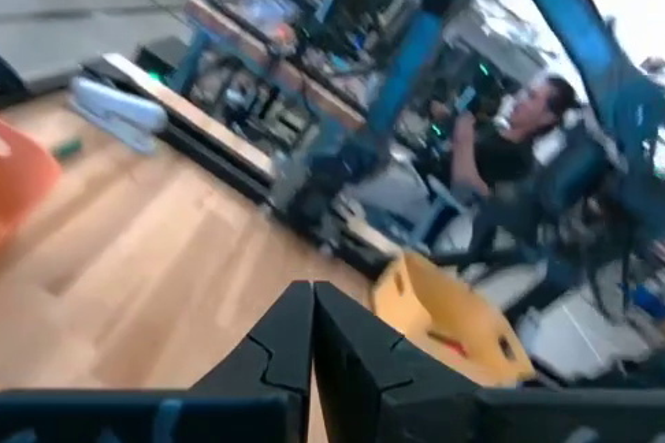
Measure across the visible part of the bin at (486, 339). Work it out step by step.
True size ~ 22.4 cm
Opposite edges: (382, 275), (532, 375)
Apparent size = sqrt((532 - 382)**2 + (375 - 275)**2) = 180 px
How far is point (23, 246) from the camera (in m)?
0.364
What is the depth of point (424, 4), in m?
0.506
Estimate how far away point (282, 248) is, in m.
0.597
